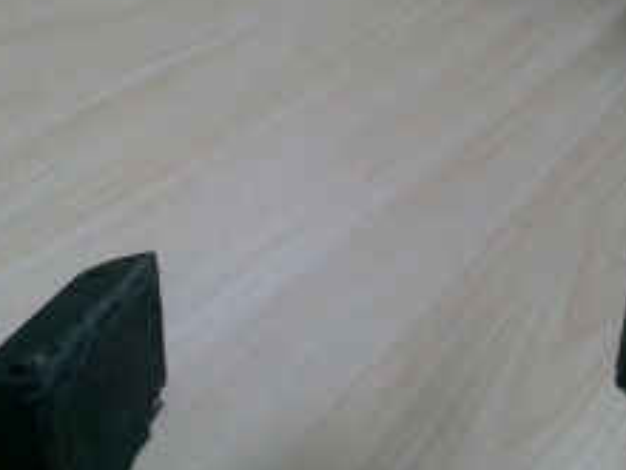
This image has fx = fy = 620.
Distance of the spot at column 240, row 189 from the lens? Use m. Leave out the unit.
0.187
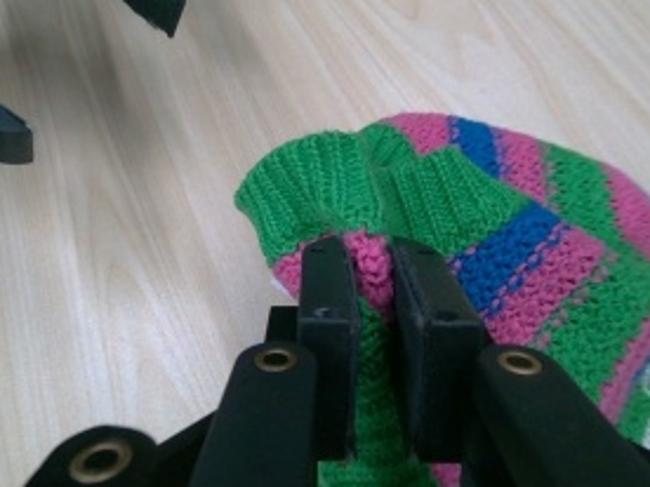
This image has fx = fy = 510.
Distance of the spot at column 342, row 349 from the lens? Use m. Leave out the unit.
0.073
